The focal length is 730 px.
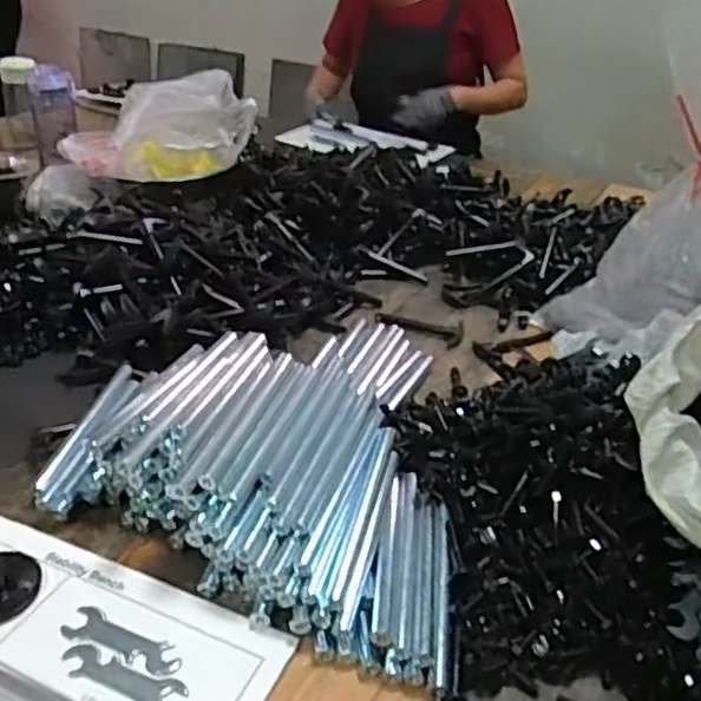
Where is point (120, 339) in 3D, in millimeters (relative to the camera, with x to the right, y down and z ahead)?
(-276, -13, 883)

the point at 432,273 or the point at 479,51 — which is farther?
the point at 479,51

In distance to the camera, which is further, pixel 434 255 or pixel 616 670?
pixel 434 255

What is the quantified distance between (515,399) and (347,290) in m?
0.452

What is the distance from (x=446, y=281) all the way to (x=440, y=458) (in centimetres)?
52.7

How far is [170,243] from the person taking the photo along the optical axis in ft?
3.161

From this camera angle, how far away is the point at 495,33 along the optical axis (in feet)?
6.529

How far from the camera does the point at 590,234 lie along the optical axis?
1.206 meters

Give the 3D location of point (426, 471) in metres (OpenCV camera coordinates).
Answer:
(0.068, 0.108, 0.657)

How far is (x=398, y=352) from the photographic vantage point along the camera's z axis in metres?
0.907

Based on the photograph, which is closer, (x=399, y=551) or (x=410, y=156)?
(x=399, y=551)

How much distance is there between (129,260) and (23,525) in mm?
414

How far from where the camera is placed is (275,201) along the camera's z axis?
4.032 feet

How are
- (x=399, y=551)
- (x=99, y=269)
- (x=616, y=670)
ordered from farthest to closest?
1. (x=99, y=269)
2. (x=399, y=551)
3. (x=616, y=670)

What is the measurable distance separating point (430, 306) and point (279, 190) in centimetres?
36.0

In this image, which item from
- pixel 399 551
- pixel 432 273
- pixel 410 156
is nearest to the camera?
pixel 399 551

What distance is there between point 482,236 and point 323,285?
0.293 m

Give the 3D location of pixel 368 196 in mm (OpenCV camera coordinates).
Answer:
(31, -261, 1244)

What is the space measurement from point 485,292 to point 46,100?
918 millimetres

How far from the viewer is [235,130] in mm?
1249

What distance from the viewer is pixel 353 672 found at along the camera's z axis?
1.744 ft

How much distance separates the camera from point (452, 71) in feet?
6.959

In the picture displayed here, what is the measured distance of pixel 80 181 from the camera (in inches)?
46.38
